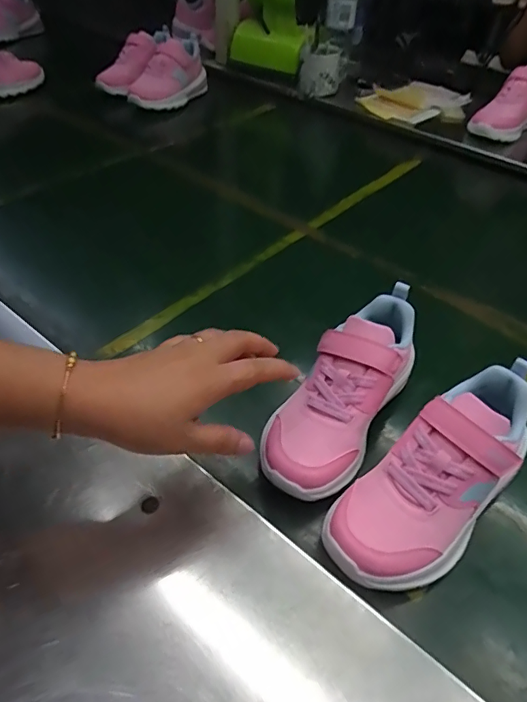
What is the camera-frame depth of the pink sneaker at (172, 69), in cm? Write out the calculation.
Edges: (129, 88), (207, 88)
Physical span parallel to the image plane ~ 16.0 cm
Apparent span = 207 - 129 = 78 px
Focal length ~ 490 px
Distance from the camera = focal length * physical span / apparent span = 490 * 16.0 / 78 = 100.5 cm
